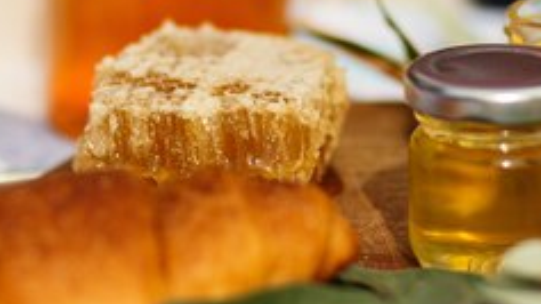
> Longest side of the honeycomb piece — how long?
[a] 0.11 metres
[b] 0.06 metres
b
